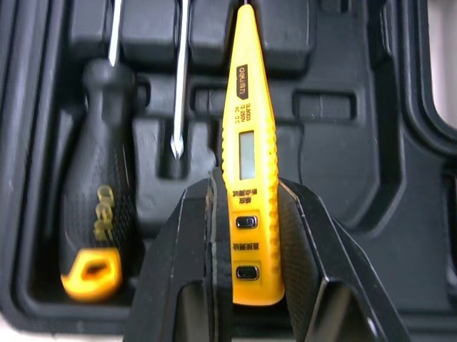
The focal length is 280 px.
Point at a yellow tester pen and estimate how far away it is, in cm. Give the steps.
Location: (245, 142)
Opposite edges: (223, 156), (276, 153)
Apparent span = √((276 − 223)² + (156 − 153)²) = 53 px
Physical span ≈ 1.8 cm
Distance from the camera = focal length × physical span ÷ apparent span = 280 × 1.8 ÷ 53 = 9.5 cm
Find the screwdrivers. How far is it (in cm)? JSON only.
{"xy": [93, 206], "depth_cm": 9.3}
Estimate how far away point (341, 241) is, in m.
0.064
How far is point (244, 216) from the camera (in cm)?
8.7
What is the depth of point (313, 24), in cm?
11.2
